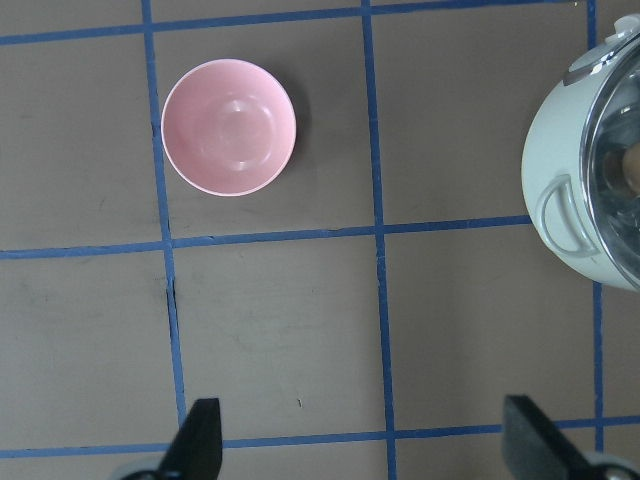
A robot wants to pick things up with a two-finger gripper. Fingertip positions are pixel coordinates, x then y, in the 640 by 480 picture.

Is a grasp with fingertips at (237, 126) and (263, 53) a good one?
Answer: Yes

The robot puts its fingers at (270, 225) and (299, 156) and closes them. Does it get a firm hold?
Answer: No

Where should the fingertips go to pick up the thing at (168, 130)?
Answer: [[237, 144], [292, 174]]

